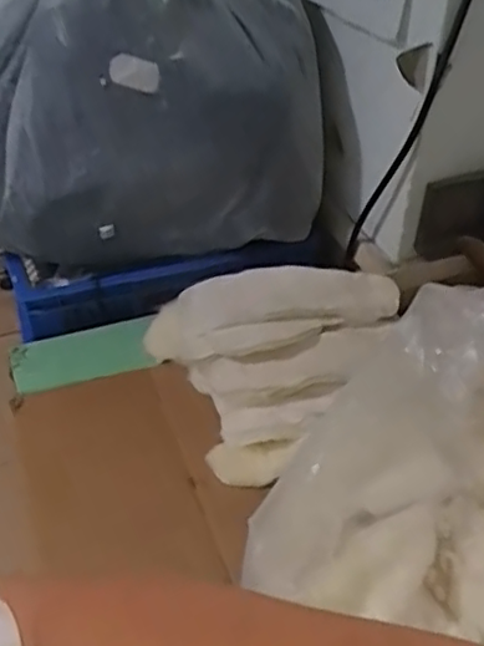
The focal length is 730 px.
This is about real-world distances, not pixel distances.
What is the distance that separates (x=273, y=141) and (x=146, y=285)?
27.5 centimetres

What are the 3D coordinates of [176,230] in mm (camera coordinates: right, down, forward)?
(-92, -128, 1014)

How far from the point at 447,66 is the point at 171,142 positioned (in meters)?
0.339

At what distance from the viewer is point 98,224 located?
99.7 centimetres

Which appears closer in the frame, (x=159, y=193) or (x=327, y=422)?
(x=327, y=422)

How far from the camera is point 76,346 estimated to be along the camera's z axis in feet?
3.438

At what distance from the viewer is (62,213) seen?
971 mm

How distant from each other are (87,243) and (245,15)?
367 mm

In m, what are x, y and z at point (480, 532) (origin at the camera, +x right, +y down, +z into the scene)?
(0.202, 0.177, 0.624)

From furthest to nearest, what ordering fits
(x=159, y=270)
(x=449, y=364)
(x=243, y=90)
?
1. (x=159, y=270)
2. (x=243, y=90)
3. (x=449, y=364)

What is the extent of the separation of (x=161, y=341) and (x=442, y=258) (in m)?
0.412

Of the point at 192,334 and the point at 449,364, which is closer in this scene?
the point at 449,364

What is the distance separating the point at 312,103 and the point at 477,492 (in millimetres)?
547

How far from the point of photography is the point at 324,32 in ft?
3.381

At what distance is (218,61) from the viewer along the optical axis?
0.894m

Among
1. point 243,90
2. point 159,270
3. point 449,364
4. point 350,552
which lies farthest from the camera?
point 159,270

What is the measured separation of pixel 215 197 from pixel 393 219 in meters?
0.247

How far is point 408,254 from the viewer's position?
1.034 meters

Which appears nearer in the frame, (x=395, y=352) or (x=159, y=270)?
(x=395, y=352)

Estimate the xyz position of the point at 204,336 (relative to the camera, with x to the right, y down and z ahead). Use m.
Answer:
(-0.049, 0.018, 0.943)

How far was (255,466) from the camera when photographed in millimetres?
856

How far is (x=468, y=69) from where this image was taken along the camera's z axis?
0.881m

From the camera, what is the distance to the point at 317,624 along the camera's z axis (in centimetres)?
28.9
